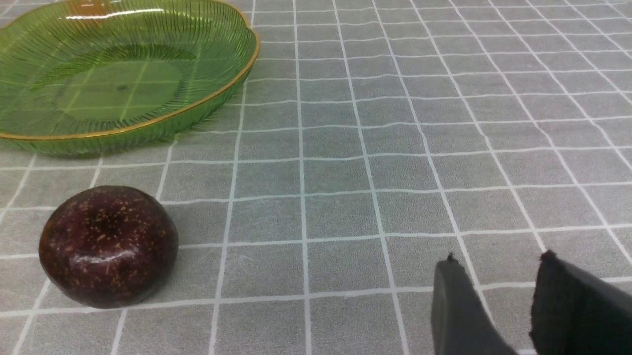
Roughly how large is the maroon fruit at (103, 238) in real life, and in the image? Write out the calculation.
Actual size ≈ 6.6 cm
Opposite edges: (73, 196), (145, 297)
Size in pixels = √((145 − 73)² + (297 − 196)²) = 124 px
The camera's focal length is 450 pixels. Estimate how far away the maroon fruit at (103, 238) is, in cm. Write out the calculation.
Depth = focal length × actual size / size in pixels = 450 × 6.6 / 124 = 24.0 cm
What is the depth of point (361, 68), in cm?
44.5
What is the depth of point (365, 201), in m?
0.311
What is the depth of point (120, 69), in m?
0.430
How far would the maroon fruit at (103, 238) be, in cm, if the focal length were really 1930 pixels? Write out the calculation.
Depth = focal length × actual size / size in pixels = 1930 × 6.6 / 124 = 102.7 cm
